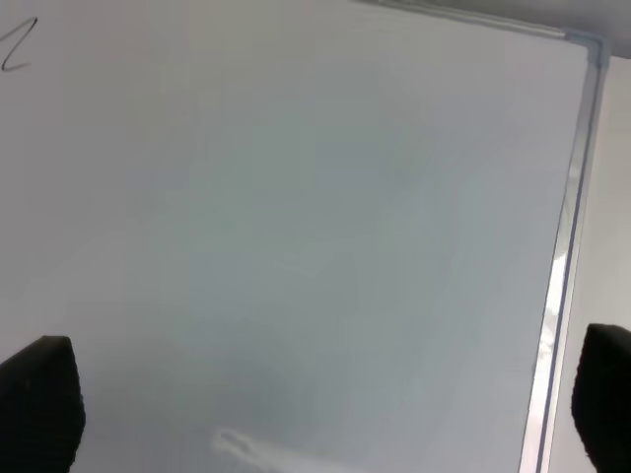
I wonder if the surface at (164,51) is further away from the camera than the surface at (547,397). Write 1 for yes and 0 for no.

1

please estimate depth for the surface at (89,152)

52.8 cm

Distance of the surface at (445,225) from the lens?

50.2 cm

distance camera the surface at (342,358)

43.0 cm

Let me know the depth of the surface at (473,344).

43.8 cm

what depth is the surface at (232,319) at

44.7 cm

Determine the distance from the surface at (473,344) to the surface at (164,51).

40.9 cm

